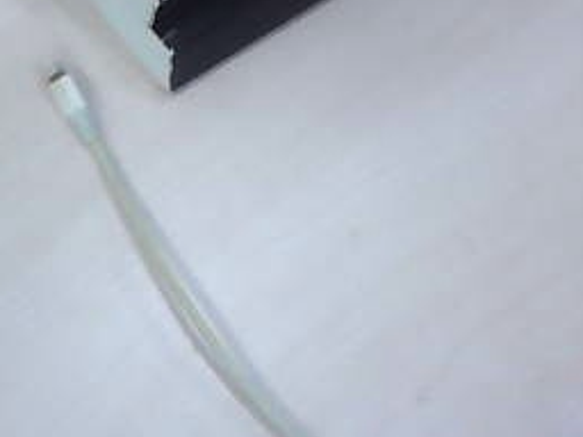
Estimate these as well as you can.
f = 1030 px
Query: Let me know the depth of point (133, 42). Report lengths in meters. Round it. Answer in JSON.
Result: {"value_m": 0.38}
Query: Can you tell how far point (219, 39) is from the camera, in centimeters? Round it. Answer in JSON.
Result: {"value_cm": 38}
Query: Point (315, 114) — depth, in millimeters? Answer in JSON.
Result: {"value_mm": 396}
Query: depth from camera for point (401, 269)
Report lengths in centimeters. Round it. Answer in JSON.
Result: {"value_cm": 38}
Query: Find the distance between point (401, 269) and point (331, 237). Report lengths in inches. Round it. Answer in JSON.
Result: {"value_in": 1}
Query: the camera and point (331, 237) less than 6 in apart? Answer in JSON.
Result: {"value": false}
